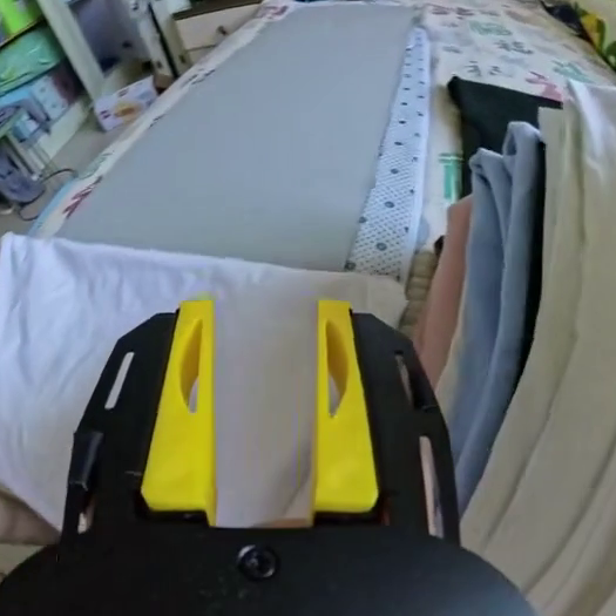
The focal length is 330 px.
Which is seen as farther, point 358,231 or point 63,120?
point 63,120

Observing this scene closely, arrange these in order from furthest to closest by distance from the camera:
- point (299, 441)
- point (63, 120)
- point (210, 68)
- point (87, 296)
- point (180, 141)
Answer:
point (63, 120), point (210, 68), point (180, 141), point (87, 296), point (299, 441)

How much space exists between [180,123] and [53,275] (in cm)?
52.1

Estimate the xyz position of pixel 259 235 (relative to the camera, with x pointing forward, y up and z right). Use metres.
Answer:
(0.533, 0.120, -0.078)

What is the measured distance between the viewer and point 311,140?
2.134ft

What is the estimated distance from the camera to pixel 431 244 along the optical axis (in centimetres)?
50.6

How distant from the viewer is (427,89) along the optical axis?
2.441ft

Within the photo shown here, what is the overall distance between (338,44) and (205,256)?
1.021 m

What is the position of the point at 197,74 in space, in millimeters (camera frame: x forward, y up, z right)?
(1041, 902, -398)

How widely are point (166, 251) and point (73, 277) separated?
0.667ft

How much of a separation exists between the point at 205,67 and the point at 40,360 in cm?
122.4

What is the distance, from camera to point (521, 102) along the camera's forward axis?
659 mm

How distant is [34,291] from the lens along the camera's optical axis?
53.3cm

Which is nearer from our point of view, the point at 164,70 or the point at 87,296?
the point at 87,296

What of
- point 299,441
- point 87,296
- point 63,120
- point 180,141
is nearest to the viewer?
point 299,441

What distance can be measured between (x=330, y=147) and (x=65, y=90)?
3580mm

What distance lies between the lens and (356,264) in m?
0.488

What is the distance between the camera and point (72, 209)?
64.9 centimetres

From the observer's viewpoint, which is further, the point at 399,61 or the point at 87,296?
the point at 399,61

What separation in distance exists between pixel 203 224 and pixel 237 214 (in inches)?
2.59

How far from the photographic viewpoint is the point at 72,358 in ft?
1.480

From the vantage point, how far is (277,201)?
1.844 feet

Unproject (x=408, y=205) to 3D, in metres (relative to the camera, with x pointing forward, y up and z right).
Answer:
(0.542, 0.173, 0.175)
